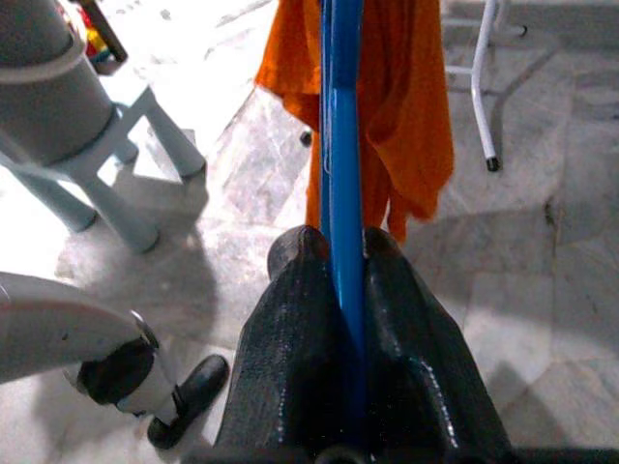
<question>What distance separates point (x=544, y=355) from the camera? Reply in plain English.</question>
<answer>Point (x=544, y=355) lies at roughly 695 millimeters from the camera.</answer>
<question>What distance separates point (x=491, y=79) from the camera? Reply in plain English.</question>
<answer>Point (x=491, y=79) lies at roughly 1054 millimeters from the camera.</answer>
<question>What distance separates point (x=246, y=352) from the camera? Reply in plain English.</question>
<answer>Point (x=246, y=352) lies at roughly 62 millimeters from the camera.</answer>
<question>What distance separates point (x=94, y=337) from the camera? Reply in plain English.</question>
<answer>Point (x=94, y=337) lies at roughly 390 millimeters from the camera.</answer>
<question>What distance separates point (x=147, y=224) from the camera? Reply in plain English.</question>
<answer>Point (x=147, y=224) lies at roughly 973 millimeters from the camera.</answer>
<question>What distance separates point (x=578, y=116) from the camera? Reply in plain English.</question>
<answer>Point (x=578, y=116) lies at roughly 942 millimeters from the camera.</answer>
